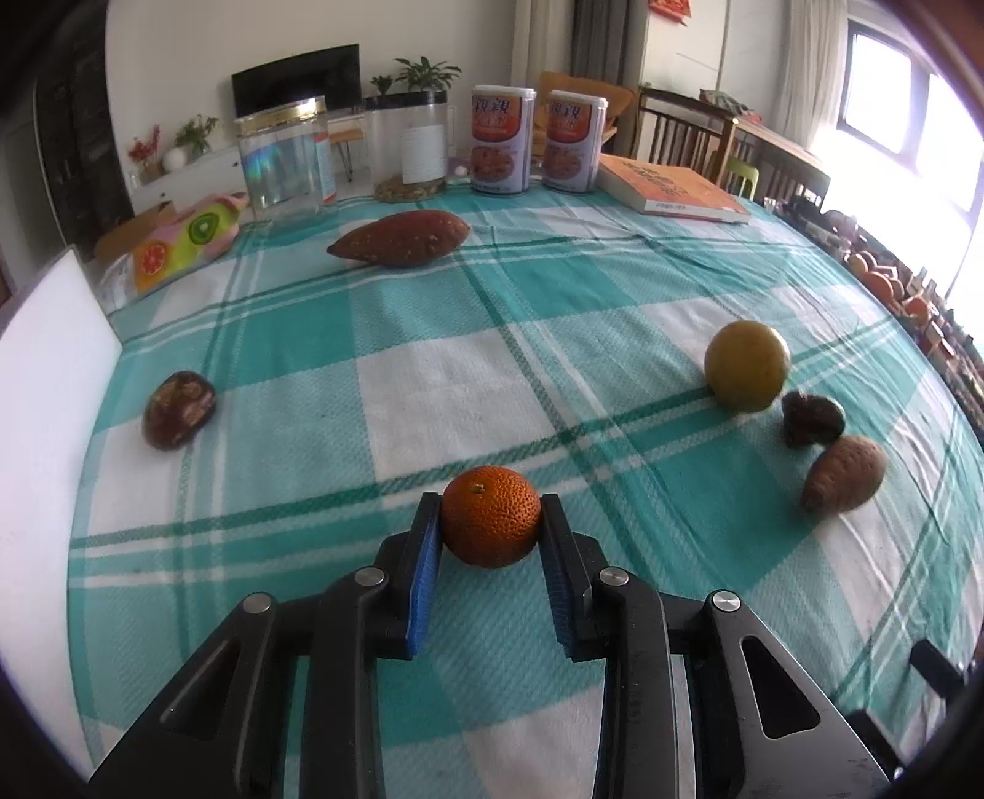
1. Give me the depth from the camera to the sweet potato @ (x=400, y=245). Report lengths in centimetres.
Approx. 23.1 centimetres.
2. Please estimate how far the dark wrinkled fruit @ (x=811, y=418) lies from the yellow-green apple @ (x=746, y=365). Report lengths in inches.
Approx. 2.0 inches.
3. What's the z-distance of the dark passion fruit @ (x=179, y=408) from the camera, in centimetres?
Approx. 14.2 centimetres.
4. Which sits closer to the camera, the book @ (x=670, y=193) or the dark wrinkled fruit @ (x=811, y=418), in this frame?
The dark wrinkled fruit.
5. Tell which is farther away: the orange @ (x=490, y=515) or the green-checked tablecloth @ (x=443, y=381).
The green-checked tablecloth.
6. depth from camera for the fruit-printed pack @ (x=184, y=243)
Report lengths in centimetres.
Approx. 24.3 centimetres.
